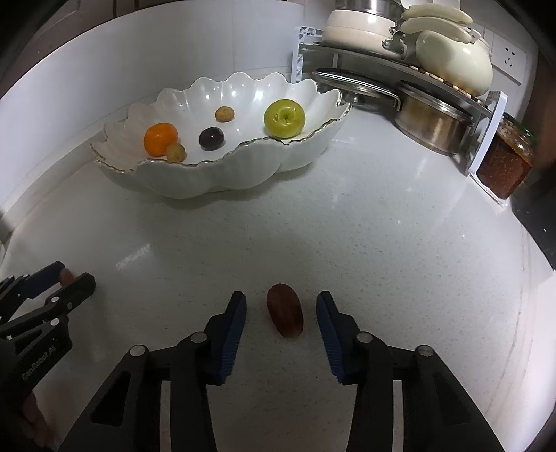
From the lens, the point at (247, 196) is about 18.5 cm away.
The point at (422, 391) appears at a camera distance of 4.1 cm.
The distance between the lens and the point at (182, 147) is 19.8 cm.
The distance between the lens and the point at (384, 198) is 19.2 cm.
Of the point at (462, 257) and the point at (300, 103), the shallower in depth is the point at (462, 257).
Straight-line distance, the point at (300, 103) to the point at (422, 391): 31.5 cm.
